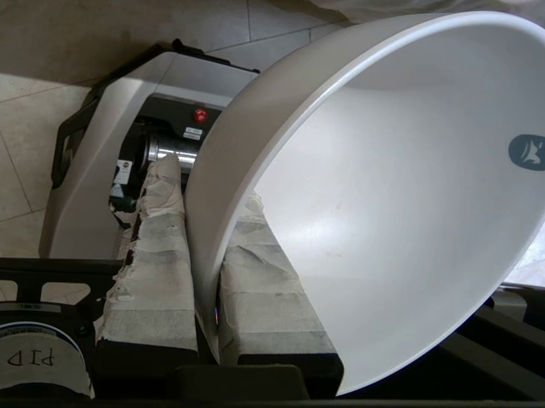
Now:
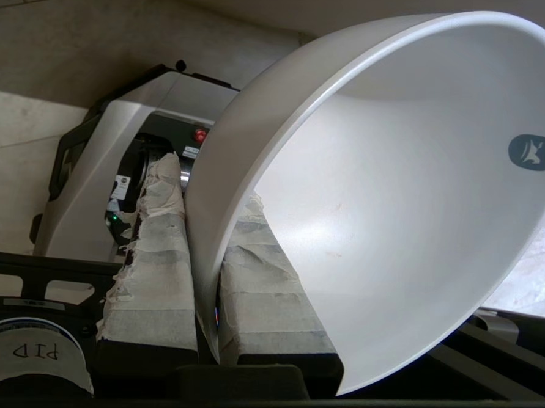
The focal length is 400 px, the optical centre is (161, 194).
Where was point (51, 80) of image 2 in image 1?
out of view
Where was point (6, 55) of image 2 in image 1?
out of view
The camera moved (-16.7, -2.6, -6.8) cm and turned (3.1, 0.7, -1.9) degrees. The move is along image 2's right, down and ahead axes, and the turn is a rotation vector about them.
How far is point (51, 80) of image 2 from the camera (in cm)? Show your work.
In image 1: out of view, so can't triangulate
Depth by eye: about 101.3 cm
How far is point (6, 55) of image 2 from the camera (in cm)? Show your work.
In image 1: out of view, so can't triangulate
Depth by eye: about 96.4 cm
